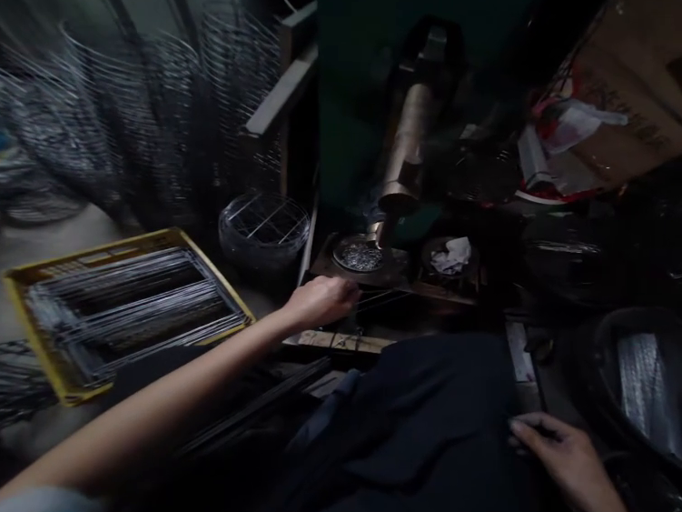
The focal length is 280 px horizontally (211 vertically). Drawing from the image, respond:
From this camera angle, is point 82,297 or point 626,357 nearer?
point 626,357

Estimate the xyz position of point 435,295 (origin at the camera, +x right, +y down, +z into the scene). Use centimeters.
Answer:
(29.0, 16.1, 82.8)

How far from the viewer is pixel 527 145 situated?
37.6cm

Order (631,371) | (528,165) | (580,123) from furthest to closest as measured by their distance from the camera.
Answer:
(631,371) > (580,123) > (528,165)

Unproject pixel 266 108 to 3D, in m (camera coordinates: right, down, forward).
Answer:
(-0.089, -0.248, 0.392)

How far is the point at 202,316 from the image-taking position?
1.038m

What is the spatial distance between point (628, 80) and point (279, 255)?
1.170 m

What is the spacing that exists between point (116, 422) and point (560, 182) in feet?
3.235

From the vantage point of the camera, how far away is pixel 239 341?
331mm

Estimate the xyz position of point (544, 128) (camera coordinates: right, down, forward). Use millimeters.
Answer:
(399, -334, 488)

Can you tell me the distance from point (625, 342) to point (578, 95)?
89.1 centimetres

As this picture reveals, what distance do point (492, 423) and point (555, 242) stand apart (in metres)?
0.670

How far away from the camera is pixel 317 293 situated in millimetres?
372

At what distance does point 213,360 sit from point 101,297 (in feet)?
3.199

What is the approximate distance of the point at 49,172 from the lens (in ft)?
3.520

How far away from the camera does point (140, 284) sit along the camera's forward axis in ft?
3.528

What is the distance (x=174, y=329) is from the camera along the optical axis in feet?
3.445

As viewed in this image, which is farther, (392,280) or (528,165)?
(392,280)

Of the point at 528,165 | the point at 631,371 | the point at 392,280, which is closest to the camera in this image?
the point at 528,165

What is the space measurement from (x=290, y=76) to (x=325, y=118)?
0.451 feet

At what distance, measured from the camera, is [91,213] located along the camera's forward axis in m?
1.232

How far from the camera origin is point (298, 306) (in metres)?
0.364

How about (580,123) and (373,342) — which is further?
(373,342)
